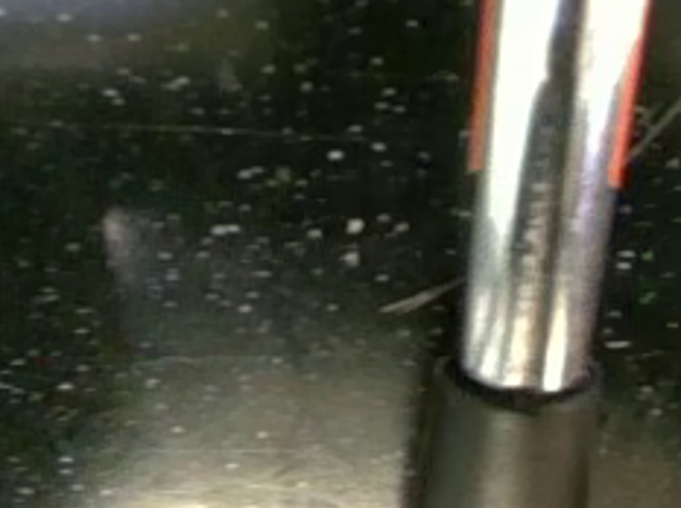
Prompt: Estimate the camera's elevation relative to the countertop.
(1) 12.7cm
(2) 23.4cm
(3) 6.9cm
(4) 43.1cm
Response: 3

